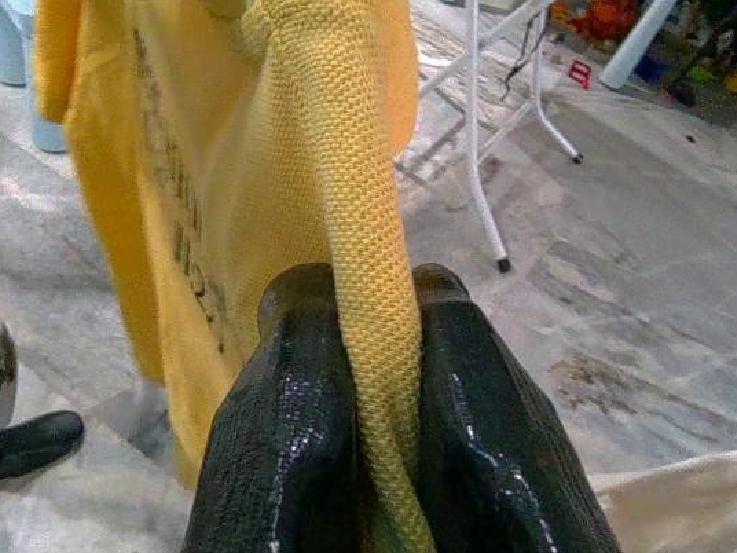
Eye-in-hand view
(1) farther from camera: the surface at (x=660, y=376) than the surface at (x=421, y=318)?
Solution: Yep.
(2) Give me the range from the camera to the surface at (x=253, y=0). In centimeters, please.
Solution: About 8 cm from the camera.
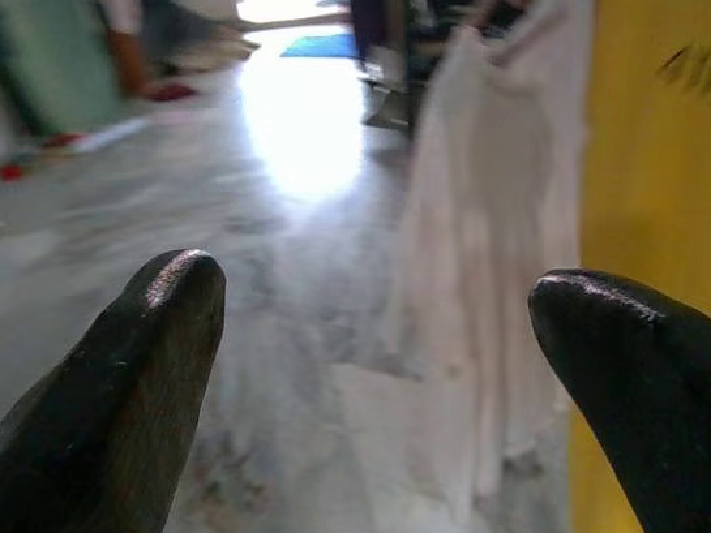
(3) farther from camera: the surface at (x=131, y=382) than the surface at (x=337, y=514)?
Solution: Nope.
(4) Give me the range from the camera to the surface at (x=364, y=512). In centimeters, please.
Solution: About 82 cm from the camera.
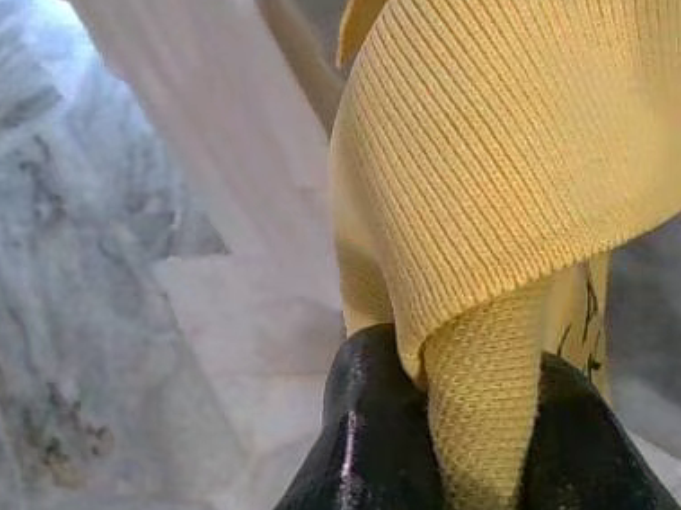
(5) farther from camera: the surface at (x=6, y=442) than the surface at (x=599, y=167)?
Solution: Yep.
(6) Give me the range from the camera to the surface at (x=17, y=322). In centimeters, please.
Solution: About 116 cm from the camera.
